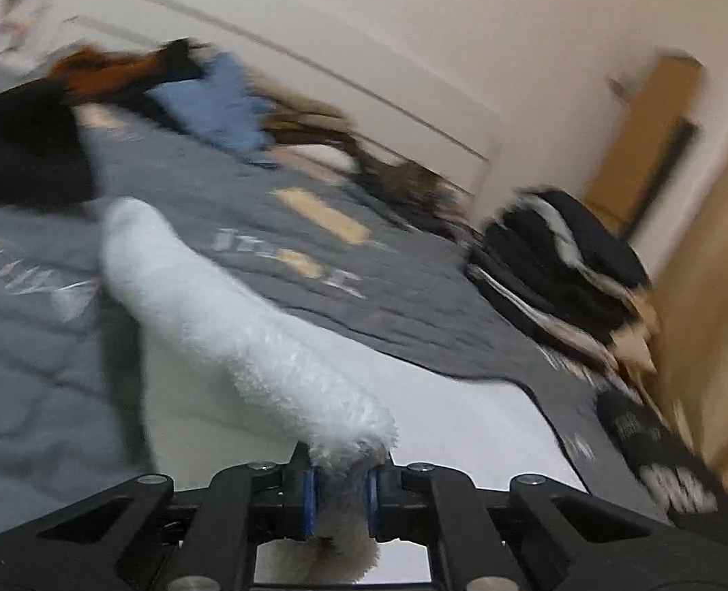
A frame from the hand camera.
Compute the norm of the vector from the spot at (463, 455) to the spot at (447, 65). In m, please. Number only.
=> 1.808
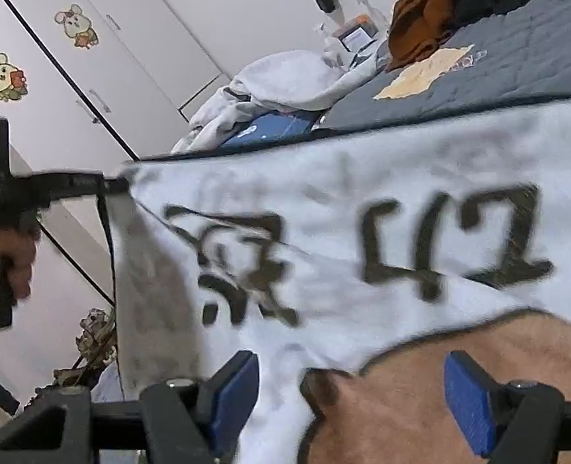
Compute the norm of the vector from the spot at (424, 16) to the spot at (194, 34). In m, please. Number only.
=> 1.720
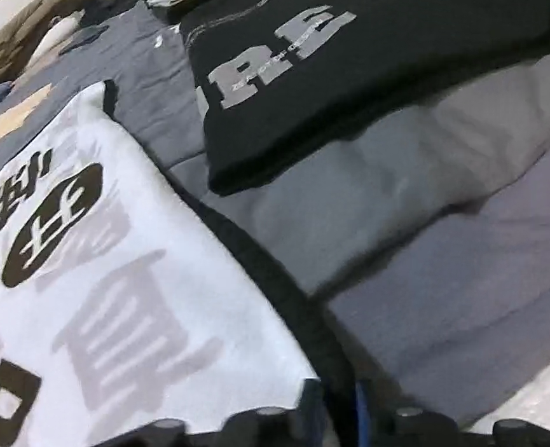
Compute the norm of the vector from the spot at (135, 72) to the spot at (453, 283). In m, please. Number only.
=> 0.481
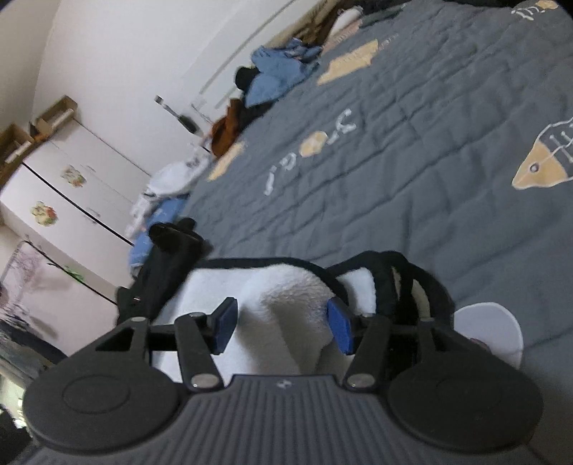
Compute the norm of the vector from the spot at (226, 55) to the spot at (113, 146). In m, please. Number only.
=> 1.542
